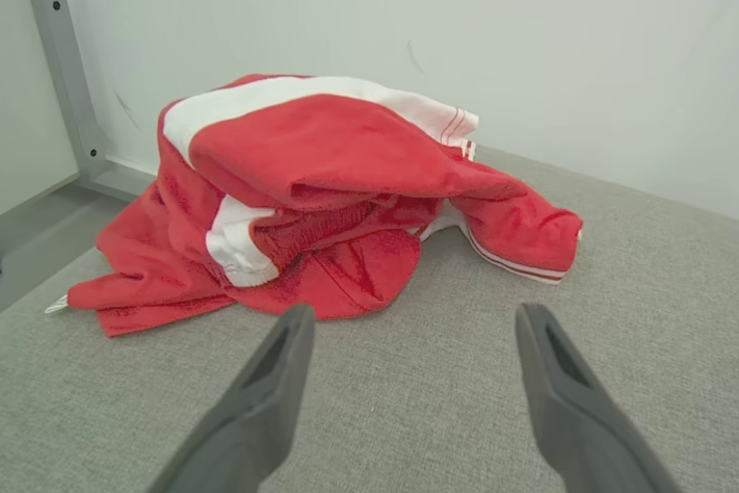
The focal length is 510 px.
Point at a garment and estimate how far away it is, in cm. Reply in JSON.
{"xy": [315, 173], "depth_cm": 20.2}
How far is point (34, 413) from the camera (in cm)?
21.3
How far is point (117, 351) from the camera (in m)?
0.238
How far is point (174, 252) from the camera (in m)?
0.260
